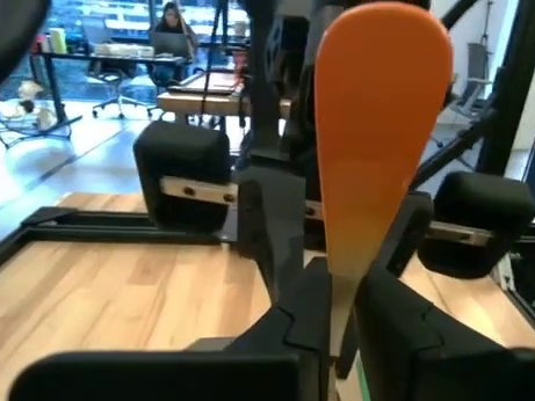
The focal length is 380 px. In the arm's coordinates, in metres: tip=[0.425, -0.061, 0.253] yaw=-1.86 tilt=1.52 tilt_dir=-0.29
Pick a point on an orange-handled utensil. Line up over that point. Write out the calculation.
Orange-handled utensil: at (382, 128)
Going straight down, the gripper lands: below the picture
Gap right in the picture ≈ 0.003 m
Gap up in the picture ≈ -0.023 m (measured in the arm's xy plane; from this camera angle, the point appears above the landing spot)
Picture right, in the arm's axes = (cos(yaw), sin(yaw)) = (cos(-1.86), sin(-1.86)) = (-0.285, -0.958)
Picture up, in the arm's axes = (-sin(yaw), cos(yaw)) = (0.958, -0.285)
Move = gap right * picture right + gap up * picture up = 0.003 * (-0.285, -0.958) + (-0.023) * (0.958, -0.285) = (-0.023, 0.004) m
Target = tip + move = (0.425, -0.061) + (-0.023, 0.004) = (0.402, -0.057) m
Distance to move = sqrt((-0.023)^2 + 0.004^2) = 0.023 m
Lined up already (within 0.02 m)? 0.023 >= 0.02, so no
